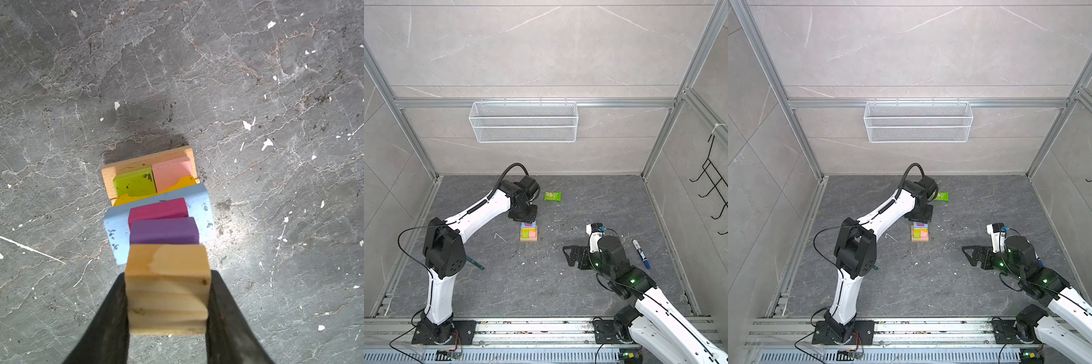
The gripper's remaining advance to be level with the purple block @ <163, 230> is 1.3 cm.
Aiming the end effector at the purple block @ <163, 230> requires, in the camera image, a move up.
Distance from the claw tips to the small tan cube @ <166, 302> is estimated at 1.5 cm.
